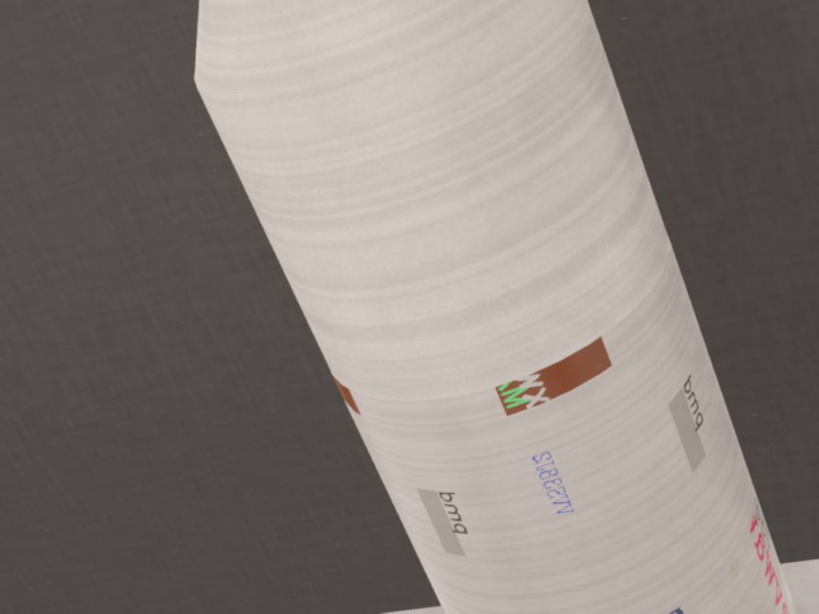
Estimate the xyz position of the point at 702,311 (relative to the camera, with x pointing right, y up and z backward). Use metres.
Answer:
(0.116, -0.002, -0.613)

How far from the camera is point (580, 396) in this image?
0.345 m

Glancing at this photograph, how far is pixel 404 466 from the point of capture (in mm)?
366

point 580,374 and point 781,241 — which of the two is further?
point 781,241

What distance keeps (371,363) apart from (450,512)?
1.70 inches

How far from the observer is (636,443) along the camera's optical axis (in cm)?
35.5

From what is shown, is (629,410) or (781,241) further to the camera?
(781,241)

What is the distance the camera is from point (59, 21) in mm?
614

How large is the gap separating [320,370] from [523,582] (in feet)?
1.040

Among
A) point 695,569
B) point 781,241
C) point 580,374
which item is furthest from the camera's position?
point 781,241

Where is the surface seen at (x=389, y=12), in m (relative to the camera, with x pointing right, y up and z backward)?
(-0.004, 0.058, -0.306)

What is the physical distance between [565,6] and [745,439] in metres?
0.353

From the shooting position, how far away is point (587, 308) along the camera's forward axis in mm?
339

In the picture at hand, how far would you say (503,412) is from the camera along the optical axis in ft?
1.127

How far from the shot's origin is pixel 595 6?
0.557m

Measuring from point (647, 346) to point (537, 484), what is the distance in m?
0.040

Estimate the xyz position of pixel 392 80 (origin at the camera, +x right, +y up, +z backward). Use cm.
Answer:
(-0.3, 4.5, -30.8)

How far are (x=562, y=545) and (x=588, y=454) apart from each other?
0.025m

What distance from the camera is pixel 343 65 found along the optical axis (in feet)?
1.011

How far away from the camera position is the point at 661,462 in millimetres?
360

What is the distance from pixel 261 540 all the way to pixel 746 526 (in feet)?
1.276

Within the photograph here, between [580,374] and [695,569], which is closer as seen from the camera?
[580,374]

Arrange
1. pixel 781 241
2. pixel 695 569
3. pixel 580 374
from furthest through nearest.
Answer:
pixel 781 241 → pixel 695 569 → pixel 580 374
